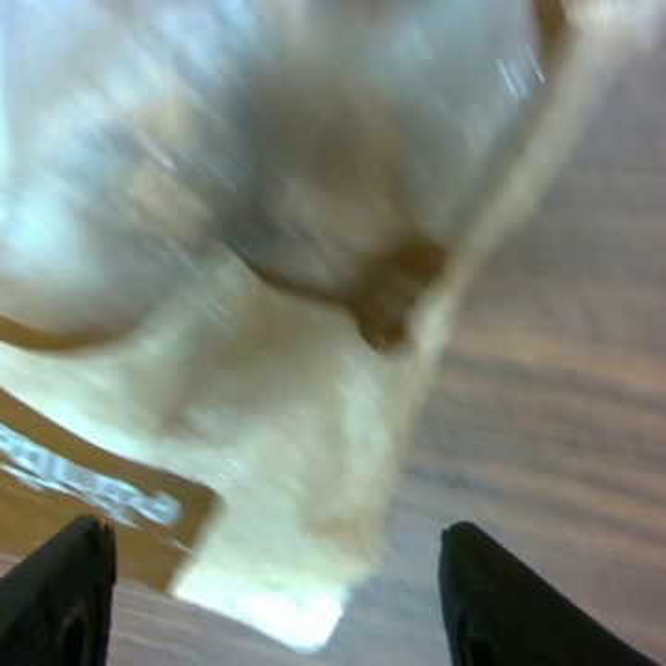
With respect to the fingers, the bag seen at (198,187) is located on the left.
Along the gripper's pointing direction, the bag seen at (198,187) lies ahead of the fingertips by 66 millimetres.
